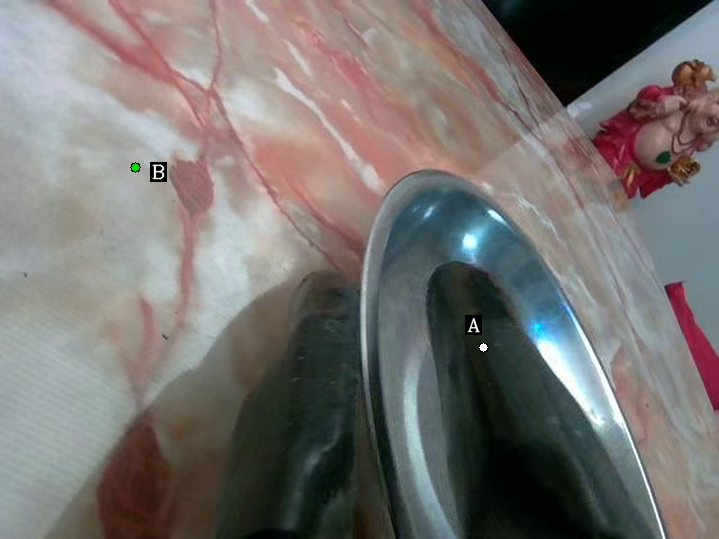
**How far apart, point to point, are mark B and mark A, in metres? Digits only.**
0.103

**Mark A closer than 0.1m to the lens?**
yes

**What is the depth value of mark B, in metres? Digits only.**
0.122

